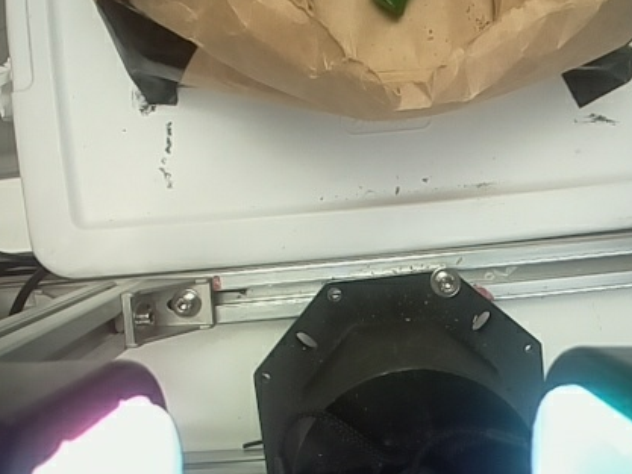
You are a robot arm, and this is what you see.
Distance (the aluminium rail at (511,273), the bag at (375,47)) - 145 mm.
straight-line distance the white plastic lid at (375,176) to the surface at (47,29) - 208 mm.
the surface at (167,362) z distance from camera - 299 mm.
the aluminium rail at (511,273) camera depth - 273 mm.
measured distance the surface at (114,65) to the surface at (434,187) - 193 mm.
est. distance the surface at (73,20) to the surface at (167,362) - 207 mm.
